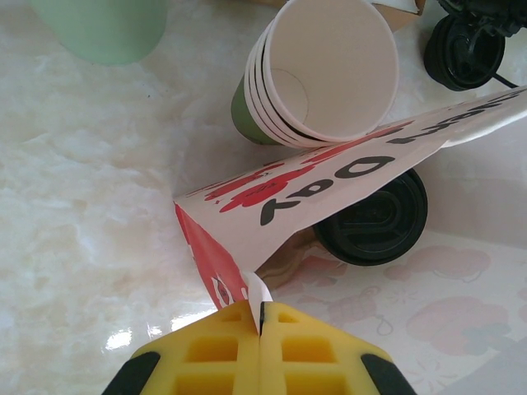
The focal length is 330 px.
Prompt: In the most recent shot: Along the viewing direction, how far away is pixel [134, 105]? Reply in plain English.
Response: The camera depth at pixel [134, 105] is 11.9 inches.

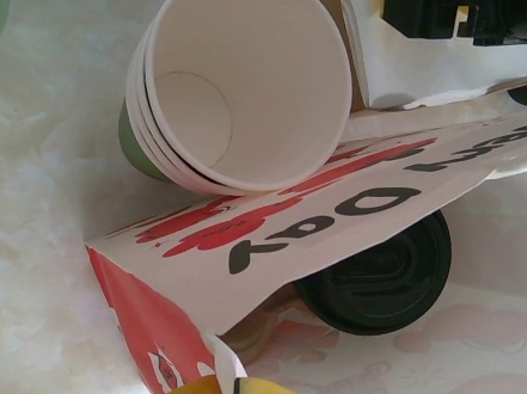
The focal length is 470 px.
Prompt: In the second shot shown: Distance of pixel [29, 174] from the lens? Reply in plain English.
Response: Seen from the camera, pixel [29, 174] lies at a depth of 11.5 inches.

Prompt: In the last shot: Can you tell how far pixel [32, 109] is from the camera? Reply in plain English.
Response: The image puts pixel [32, 109] at a depth of 11.5 inches.

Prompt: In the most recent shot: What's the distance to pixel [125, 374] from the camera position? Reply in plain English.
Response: The depth of pixel [125, 374] is 12.3 inches.

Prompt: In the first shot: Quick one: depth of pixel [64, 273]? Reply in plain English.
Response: Looking through the camera, pixel [64, 273] is about 11.7 inches away.

